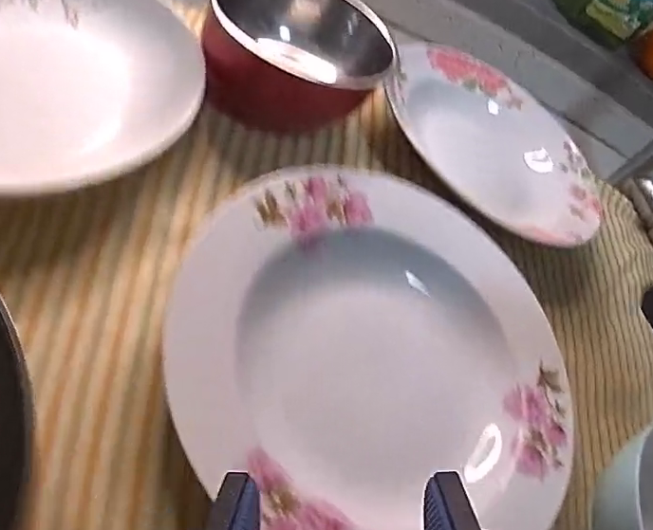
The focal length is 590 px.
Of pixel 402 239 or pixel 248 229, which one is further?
pixel 402 239

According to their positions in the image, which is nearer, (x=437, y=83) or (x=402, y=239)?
(x=402, y=239)

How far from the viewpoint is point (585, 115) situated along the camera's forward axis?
57.8 centimetres

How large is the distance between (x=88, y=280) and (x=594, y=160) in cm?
52.3

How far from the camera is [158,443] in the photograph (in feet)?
0.68

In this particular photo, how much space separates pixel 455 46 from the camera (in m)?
0.53

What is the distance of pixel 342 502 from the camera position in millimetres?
218

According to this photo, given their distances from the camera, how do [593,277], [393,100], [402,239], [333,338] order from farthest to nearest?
1. [593,277]
2. [393,100]
3. [402,239]
4. [333,338]

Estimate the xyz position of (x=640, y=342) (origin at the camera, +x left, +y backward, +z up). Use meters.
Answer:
(-0.227, -0.375, -0.051)

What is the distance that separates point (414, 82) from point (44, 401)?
30.3 cm

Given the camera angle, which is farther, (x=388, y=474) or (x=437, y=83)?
(x=437, y=83)

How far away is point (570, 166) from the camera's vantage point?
406 millimetres

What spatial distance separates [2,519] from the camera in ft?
0.41

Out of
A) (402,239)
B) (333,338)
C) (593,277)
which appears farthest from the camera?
(593,277)

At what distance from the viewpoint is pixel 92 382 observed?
0.685 feet

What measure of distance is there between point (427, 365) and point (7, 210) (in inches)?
8.28

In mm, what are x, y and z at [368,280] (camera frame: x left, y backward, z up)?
(-21, -283, -7)

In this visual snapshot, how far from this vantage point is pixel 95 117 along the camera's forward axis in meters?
0.27

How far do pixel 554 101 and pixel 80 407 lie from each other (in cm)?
54.6

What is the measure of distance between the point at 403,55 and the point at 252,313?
0.23 meters

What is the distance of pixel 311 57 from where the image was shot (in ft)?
1.11

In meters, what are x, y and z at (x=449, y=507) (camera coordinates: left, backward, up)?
(-0.022, -0.098, -0.044)

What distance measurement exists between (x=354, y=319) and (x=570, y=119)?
0.44 meters
